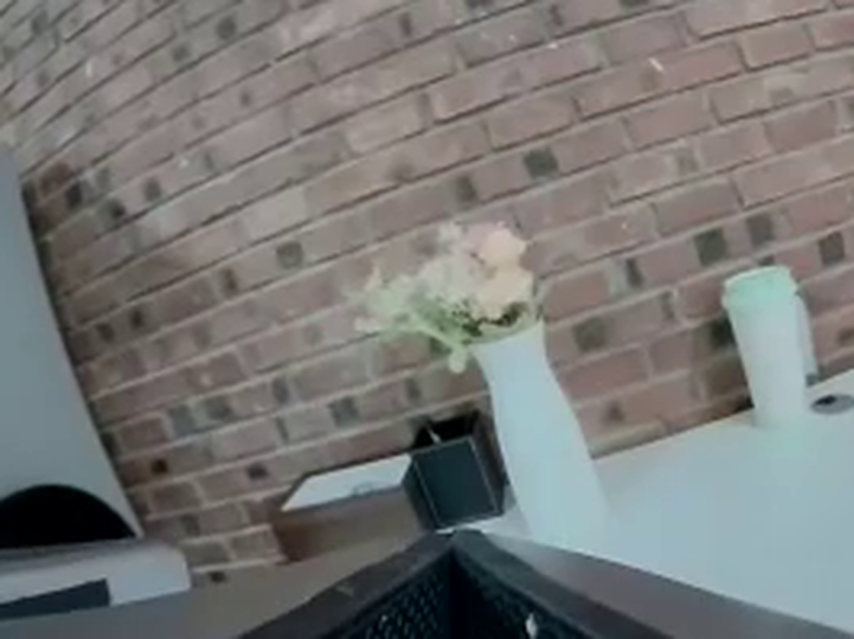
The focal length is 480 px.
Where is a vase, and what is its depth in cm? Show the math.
Location: (540, 438)
Edge pixels: (503, 450), (579, 424)
Size in pixels = √((579 - 503)² + (450 - 424)²) = 80 px
Actual size ≈ 8.2 cm
Depth = focal length × actual size / size in pixels = 480 × 8.2 / 80 = 49.2 cm
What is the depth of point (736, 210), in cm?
58.7
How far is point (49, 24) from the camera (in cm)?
65.1
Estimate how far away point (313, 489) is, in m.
0.625
